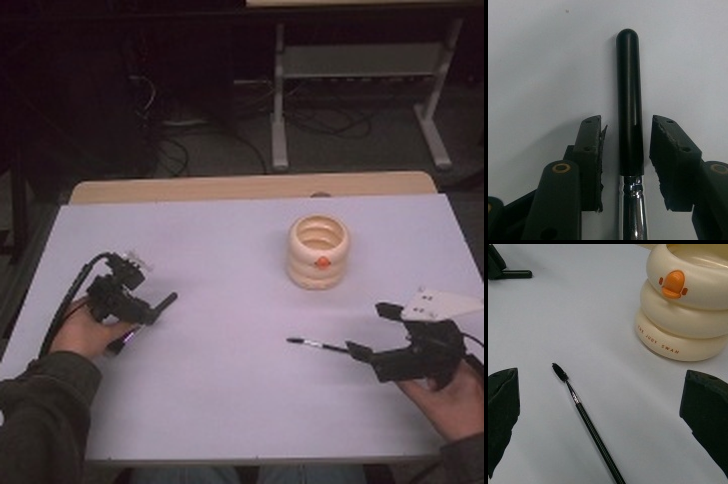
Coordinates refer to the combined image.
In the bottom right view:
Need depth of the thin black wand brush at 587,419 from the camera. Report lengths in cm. ~18.7 cm
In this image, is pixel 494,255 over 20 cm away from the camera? yes
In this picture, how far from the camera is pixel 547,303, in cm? ~30.6 cm
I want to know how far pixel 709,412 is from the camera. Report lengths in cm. ~8.5 cm
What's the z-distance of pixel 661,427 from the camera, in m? ~0.191 m
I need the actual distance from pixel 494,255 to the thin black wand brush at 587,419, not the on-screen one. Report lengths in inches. ~11.7 in
